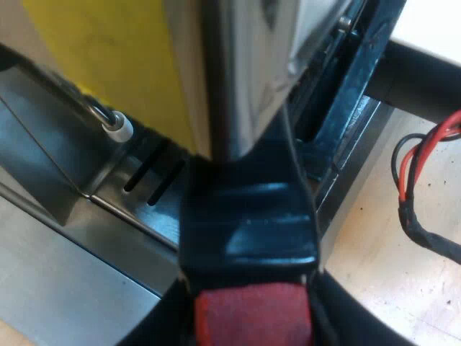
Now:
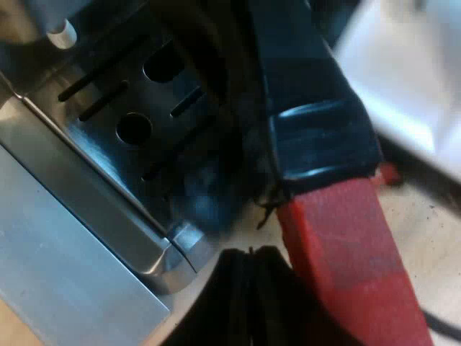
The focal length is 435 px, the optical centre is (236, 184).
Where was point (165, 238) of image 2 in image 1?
hidden
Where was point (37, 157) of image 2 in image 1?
[114, 250]
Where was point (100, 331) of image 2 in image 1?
out of view
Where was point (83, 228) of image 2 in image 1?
hidden
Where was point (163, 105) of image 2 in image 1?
hidden
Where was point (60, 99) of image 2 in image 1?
[125, 190]
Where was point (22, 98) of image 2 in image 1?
[90, 196]
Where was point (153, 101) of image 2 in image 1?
hidden
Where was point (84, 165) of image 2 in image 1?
[160, 248]
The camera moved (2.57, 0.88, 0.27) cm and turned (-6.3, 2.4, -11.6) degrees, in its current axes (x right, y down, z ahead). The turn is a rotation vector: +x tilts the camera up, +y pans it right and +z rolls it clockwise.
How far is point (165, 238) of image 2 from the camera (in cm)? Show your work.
Same point in image 1: hidden, so can't triangulate
Depth by eye ≈ 22.3 cm
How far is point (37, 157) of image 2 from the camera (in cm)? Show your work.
Same point in image 1: (114, 250)
Lens distortion: small
Corrected for the turn = (114, 250) rotated by (6.3, -2.4, 11.6) degrees = (89, 175)
Shift in x = 89 - 37 = 52 px
Pixels from centre = 89 - 236 = -147 px
Depth = (focal length × move right - pixels from centre × move ahead) / shift = (435 × 2.57 - (-147) × 0.27) / 52 = (1117.95 - (-39.69)) / 52 = 1157.64 / 52 = 22.3 cm
